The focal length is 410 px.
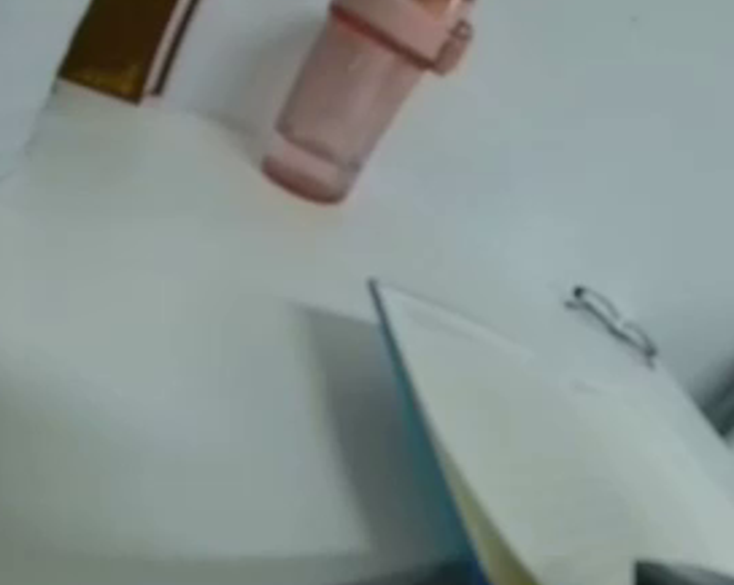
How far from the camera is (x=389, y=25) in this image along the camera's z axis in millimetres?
245

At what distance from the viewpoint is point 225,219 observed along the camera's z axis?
0.817 feet

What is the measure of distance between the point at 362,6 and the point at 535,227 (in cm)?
28.6

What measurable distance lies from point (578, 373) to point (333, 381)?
0.224 meters

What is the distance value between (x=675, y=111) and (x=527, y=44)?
0.185 metres

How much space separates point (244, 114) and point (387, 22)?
165 mm

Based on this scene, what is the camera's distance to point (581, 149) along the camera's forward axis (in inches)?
14.91

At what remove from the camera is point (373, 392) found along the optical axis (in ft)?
0.613

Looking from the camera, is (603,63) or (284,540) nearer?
(284,540)

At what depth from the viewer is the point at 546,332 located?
33.4 cm

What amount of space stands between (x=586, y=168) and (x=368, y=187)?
8.90 inches

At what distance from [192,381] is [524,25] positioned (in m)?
0.368

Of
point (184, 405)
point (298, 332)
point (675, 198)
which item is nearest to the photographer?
point (184, 405)

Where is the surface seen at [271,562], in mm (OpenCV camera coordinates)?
(-33, 75, 110)

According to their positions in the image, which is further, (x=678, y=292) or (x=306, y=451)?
(x=678, y=292)

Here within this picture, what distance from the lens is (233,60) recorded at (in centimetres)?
34.2

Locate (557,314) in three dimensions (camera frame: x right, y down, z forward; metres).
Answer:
(0.190, 0.018, 0.386)

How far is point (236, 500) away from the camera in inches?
4.83

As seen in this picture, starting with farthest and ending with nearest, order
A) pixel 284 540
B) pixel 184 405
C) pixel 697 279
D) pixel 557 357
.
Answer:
pixel 697 279
pixel 557 357
pixel 184 405
pixel 284 540

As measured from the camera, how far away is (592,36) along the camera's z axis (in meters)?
0.320

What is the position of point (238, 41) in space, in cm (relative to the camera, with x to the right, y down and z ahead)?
(-11.4, -20.0, 33.4)

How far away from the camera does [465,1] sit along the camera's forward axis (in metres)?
0.256

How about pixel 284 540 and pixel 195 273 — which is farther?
pixel 195 273
